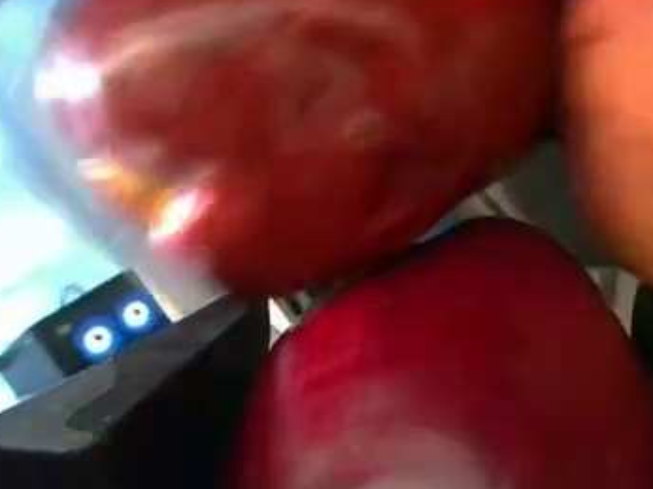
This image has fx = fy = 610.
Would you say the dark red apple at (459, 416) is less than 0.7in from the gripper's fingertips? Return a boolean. False
